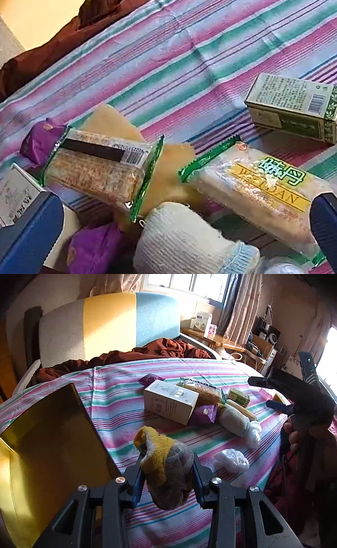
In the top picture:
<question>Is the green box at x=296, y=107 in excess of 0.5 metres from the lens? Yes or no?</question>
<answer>no</answer>
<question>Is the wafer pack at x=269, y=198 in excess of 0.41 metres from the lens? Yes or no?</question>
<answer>no</answer>
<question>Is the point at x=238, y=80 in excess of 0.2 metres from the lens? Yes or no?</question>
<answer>yes</answer>
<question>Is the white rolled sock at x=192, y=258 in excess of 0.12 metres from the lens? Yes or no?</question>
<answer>yes</answer>
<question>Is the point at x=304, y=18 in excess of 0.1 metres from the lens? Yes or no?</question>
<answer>yes</answer>
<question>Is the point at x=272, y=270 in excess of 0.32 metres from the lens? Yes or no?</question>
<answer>no</answer>
